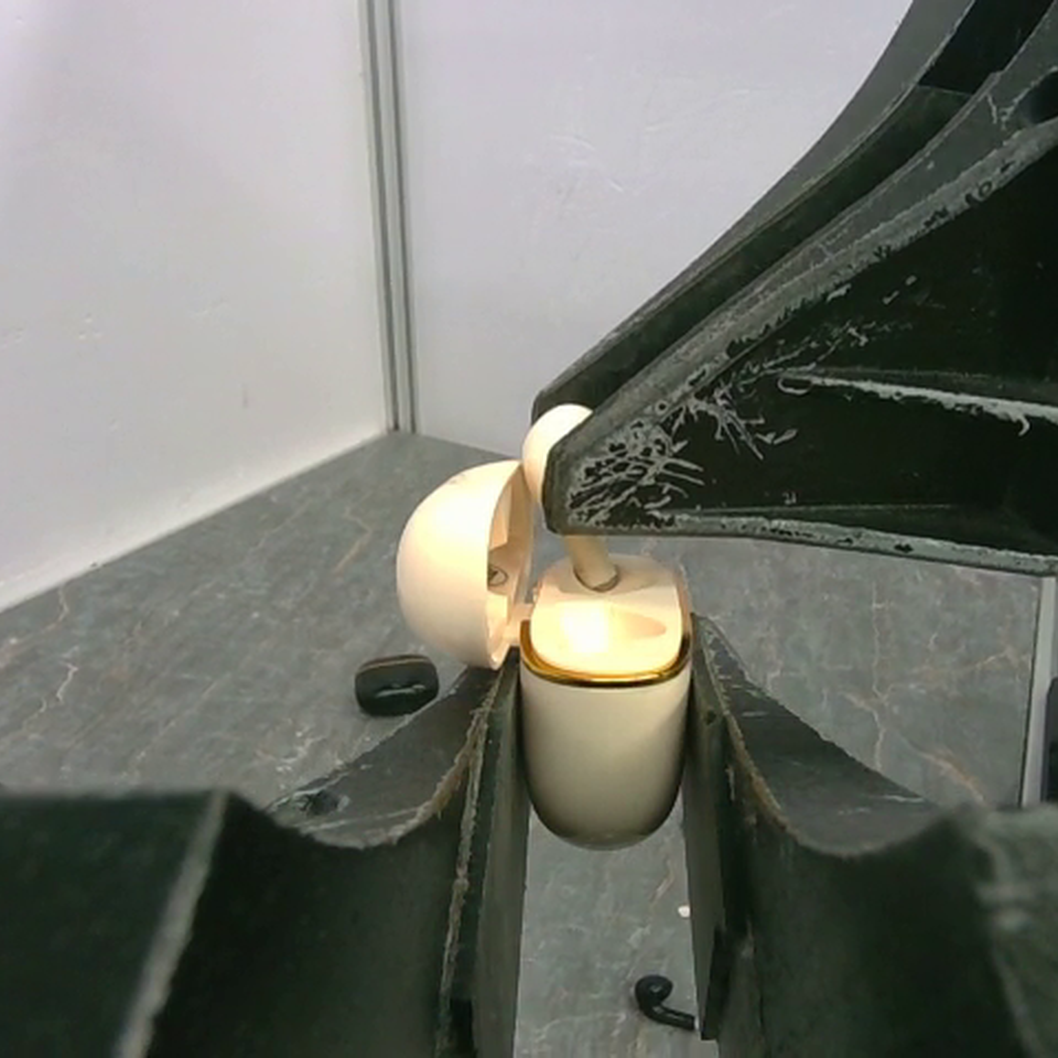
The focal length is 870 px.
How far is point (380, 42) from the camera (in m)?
0.865
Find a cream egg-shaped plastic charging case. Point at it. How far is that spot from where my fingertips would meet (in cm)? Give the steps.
Where the fingertips would meet: pixel (611, 641), depth ≈ 14.9 cm
Cream egg-shaped plastic charging case: pixel (605, 655), depth ≈ 10.6 cm
Forward = object depth - fingertip depth = 10.6 - 14.9 = -4.3 cm
Right of the fingertips ≈ 0.0 cm
Down from the fingertips ≈ -0.3 cm
Straight-line distance = √(forward² + right² + down²) = √((-4.3)² + 0.0² + (-0.3)²) = 4.3 cm
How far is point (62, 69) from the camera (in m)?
0.620
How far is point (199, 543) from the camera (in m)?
0.745
